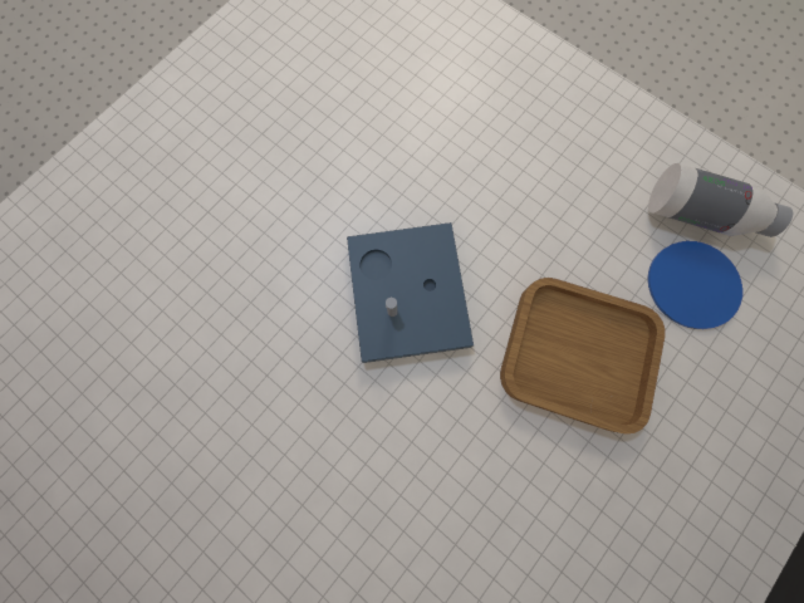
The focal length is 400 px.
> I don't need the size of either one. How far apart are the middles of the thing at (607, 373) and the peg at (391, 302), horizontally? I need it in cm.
17.8
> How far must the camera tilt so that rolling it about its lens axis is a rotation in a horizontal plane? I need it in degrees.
13
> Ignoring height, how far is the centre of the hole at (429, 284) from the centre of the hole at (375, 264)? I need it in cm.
5.5
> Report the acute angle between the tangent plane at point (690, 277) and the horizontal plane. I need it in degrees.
0
